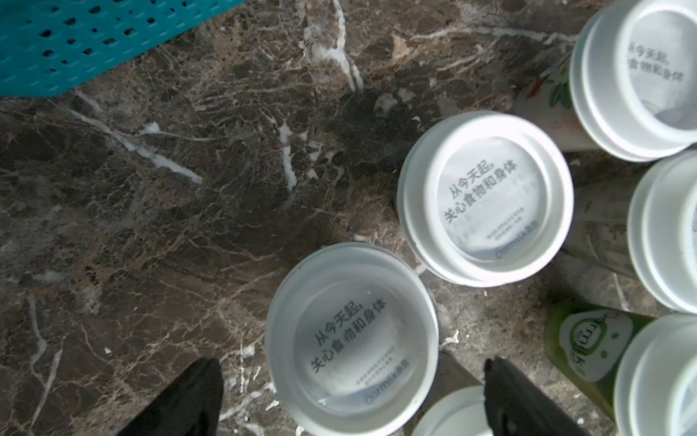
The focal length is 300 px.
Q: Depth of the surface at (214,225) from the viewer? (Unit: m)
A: 0.187 m
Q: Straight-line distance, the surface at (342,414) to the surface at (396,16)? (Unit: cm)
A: 20.8 cm
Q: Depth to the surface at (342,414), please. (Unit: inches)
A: 4.7 in
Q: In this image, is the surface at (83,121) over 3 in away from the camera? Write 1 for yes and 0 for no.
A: 1
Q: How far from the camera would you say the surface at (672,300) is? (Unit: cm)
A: 13.8 cm
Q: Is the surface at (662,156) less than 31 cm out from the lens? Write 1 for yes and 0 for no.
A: 1
